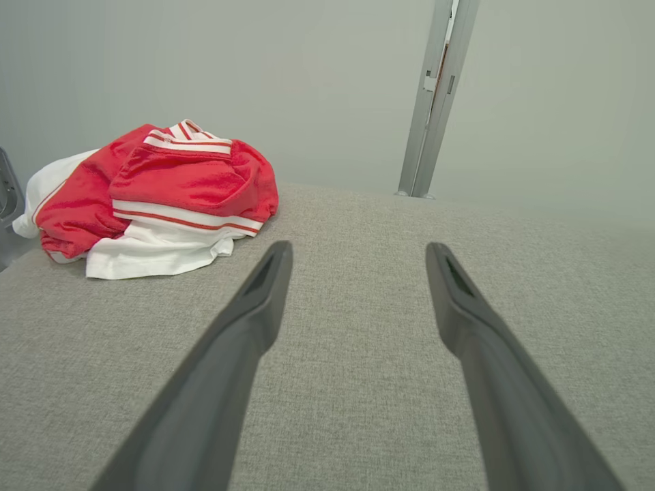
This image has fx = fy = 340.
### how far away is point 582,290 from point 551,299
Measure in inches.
1.7

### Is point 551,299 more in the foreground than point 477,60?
yep

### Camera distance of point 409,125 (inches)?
27.3

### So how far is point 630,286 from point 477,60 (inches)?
19.8

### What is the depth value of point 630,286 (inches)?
12.3

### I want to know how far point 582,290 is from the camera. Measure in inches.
11.9

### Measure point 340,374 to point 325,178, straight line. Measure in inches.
24.0

